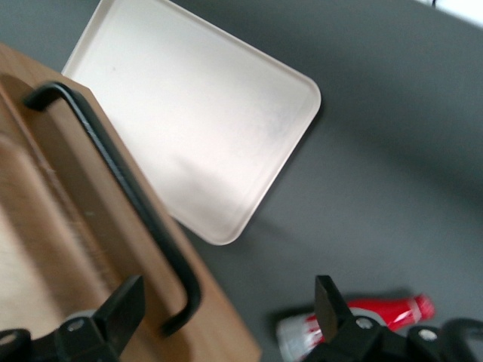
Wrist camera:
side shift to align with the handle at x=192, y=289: left 1.8 centimetres
